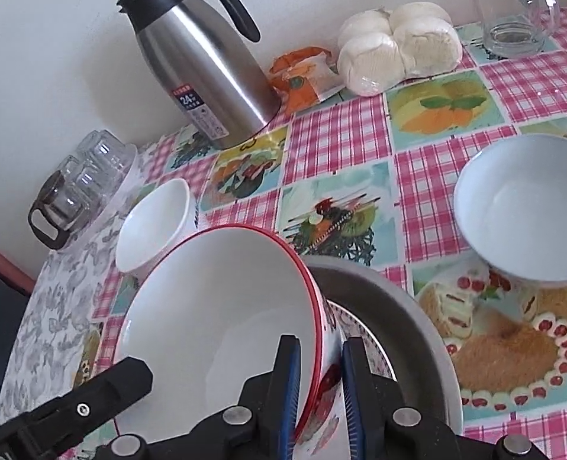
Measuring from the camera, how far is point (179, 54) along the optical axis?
41.0 cm

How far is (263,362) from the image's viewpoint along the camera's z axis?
166mm

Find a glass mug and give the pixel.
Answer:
(511,6)

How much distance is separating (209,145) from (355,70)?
0.878 ft

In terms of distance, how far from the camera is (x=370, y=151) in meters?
0.355

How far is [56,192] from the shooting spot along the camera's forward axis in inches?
24.00

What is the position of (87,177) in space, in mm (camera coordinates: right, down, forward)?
(-357, -98, 587)

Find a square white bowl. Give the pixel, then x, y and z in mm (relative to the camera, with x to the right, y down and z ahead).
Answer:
[152, 224], at (-158, -7, 421)

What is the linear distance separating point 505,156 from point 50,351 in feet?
2.081

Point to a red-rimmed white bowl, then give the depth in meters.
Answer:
(221,307), 0.181 meters

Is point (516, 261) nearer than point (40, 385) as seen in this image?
Yes

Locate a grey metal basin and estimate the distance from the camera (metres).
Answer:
[404,307], 0.179 metres

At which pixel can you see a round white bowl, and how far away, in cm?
(540, 207), 19.9 cm

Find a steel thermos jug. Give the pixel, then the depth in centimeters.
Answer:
(197,59), 41.6 centimeters

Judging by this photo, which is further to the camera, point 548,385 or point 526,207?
point 526,207

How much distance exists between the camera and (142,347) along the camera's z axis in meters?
0.170

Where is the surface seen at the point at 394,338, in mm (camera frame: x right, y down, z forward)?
(58, 57, 179)

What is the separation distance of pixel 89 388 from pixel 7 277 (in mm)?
1666

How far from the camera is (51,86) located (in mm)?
634

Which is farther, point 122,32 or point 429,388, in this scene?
point 122,32

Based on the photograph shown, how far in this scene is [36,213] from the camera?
0.614m

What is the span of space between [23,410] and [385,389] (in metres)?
0.624

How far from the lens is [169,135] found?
67.5 cm
